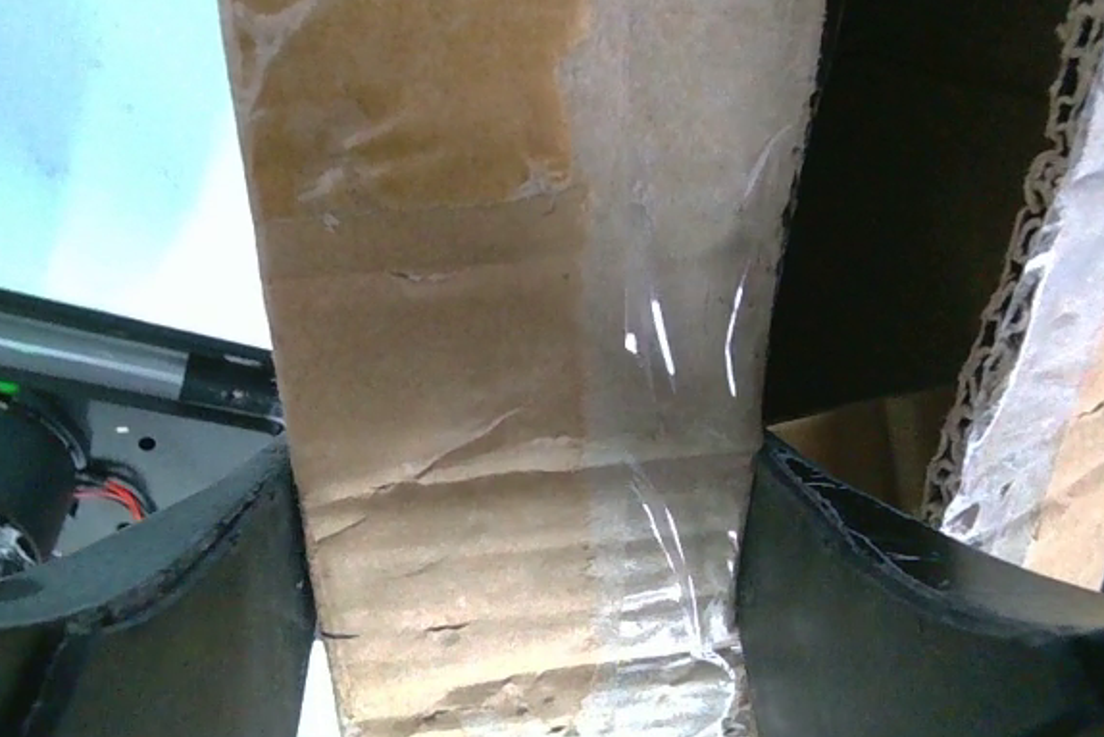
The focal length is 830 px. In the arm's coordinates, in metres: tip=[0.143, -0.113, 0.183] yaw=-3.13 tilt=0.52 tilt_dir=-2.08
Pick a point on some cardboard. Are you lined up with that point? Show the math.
Cardboard: pixel (520, 41)
Where the gripper would land: (532, 434)
Offset right in the image: about -0.010 m
Offset up in the image: about 0.071 m
Image right, in the arm's axes = (cos(yaw), sin(yaw)) = (cos(-3.13), sin(-3.13)) = (-1.000, -0.012)
Image up, in the arm's axes = (-sin(yaw), cos(yaw)) = (0.012, -1.000)
Move = offset right * image right + offset up * image up = -0.010 * (-1.000, -0.012) + 0.071 * (0.012, -1.000) = (0.011, -0.071) m
New position = tip + move = (0.143, -0.113) + (0.011, -0.071) = (0.154, -0.184) m
Length of the move = sqrt(0.011^2 + (-0.071)^2) = 0.072 m
Lined up (within 0.02 m)? 0.072 >= 0.02, so no
